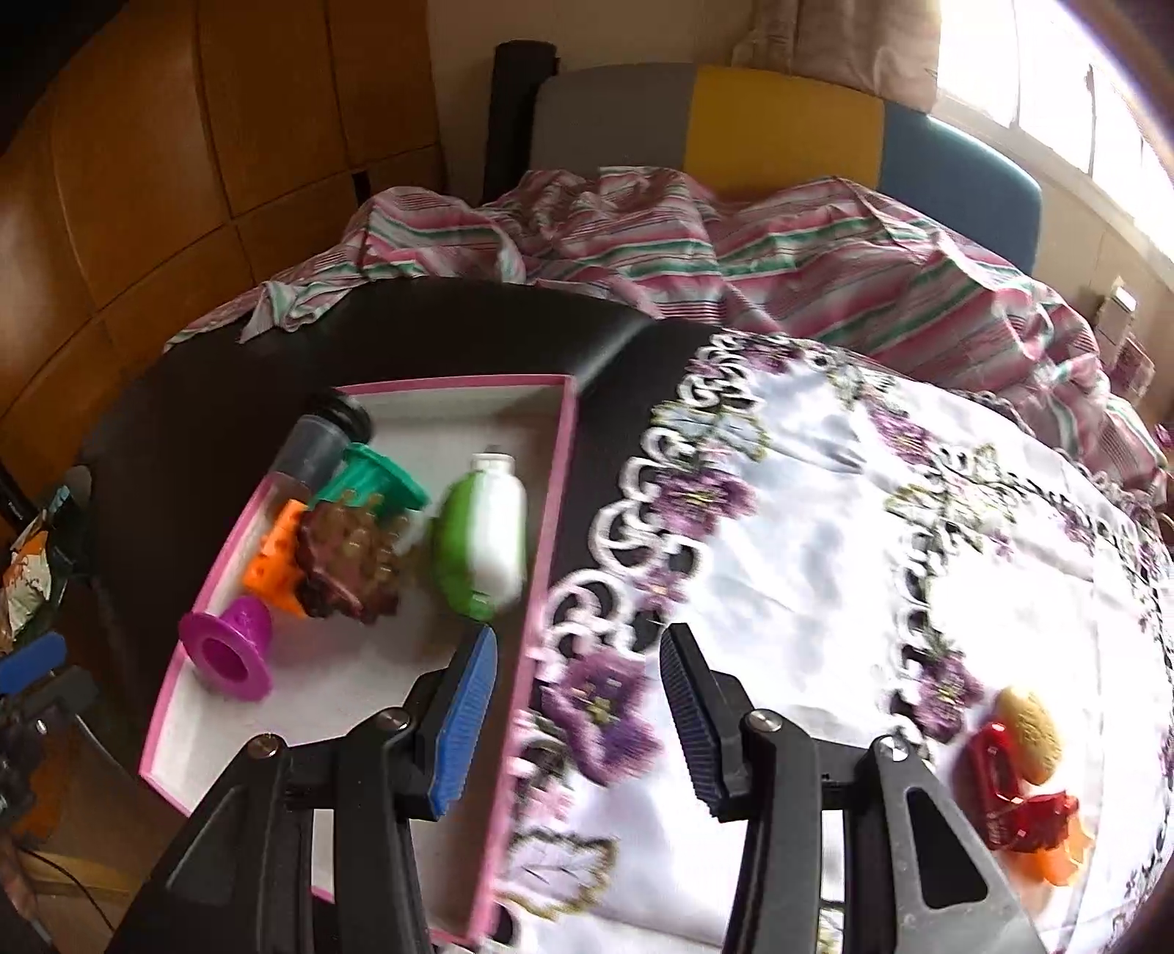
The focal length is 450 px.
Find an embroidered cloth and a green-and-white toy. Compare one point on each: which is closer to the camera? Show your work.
Embroidered cloth: pixel (844, 558), depth ≈ 22.5 cm
Green-and-white toy: pixel (480, 543), depth ≈ 17.2 cm
Comparison: 17.2 < 22.5
Closer to the camera: green-and-white toy
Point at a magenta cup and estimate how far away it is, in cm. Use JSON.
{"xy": [227, 646], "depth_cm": 16.9}
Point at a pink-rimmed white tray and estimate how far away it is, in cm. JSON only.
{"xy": [220, 741], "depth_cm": 15.8}
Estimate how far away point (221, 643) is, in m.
0.168
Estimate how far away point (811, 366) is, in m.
0.336
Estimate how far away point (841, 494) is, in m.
0.254
